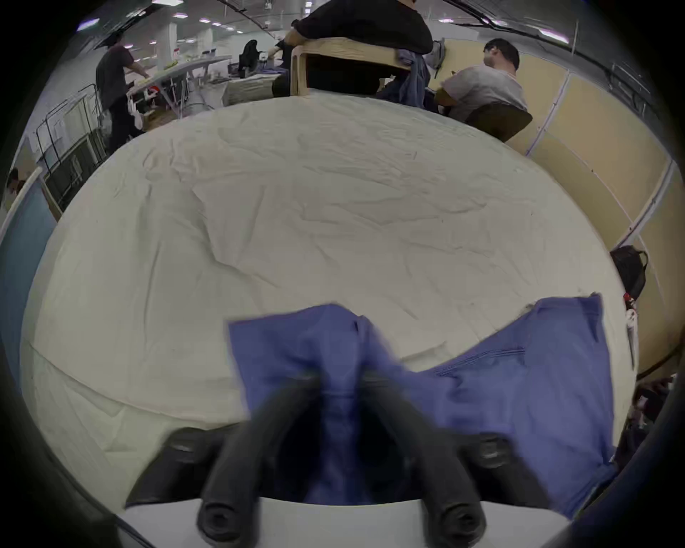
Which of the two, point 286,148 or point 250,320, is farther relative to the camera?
point 286,148

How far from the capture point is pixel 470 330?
0.129 m

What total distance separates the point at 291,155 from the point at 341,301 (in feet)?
0.648

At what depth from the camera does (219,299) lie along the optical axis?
11.9 centimetres

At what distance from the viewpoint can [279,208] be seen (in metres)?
0.167

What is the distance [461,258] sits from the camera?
162 millimetres

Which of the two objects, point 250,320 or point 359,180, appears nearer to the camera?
point 250,320

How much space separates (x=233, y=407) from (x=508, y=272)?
25.6cm

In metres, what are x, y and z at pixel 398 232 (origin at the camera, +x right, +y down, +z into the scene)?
(0.048, -0.037, 0.167)

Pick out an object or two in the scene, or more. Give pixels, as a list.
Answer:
- blue cloth (340, 400)

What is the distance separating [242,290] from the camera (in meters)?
0.124

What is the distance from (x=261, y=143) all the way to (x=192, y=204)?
14.1 cm

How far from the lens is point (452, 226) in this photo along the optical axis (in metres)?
0.184

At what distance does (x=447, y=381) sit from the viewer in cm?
9.6

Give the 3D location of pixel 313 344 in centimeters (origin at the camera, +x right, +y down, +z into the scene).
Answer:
(-1.5, 3.6, 10.0)

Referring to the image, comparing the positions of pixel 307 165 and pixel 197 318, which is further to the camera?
pixel 307 165

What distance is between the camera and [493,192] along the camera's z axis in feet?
0.820

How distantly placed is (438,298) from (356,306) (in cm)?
6.2
